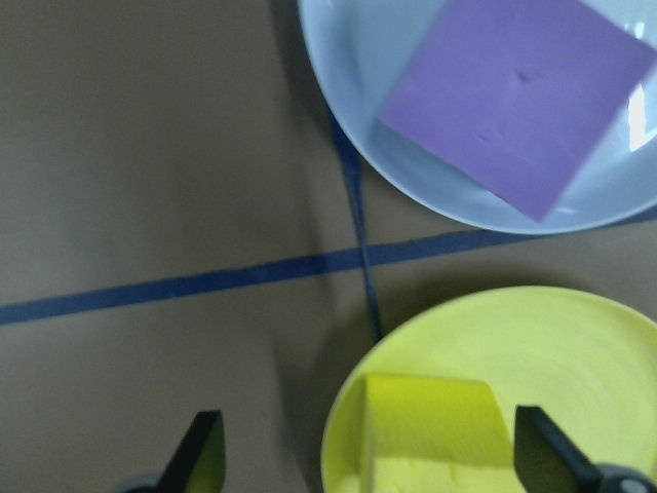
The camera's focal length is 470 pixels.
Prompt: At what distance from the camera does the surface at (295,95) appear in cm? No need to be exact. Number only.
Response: 21

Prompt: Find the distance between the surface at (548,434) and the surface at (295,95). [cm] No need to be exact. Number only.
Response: 16

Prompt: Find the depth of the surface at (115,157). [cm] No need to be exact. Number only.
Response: 22

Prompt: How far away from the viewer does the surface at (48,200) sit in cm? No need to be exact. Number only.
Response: 23

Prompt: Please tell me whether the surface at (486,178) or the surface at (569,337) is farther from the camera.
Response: surface at (569,337)

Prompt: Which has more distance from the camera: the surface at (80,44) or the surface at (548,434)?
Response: surface at (80,44)

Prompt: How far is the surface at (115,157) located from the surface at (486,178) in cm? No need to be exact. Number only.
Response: 17

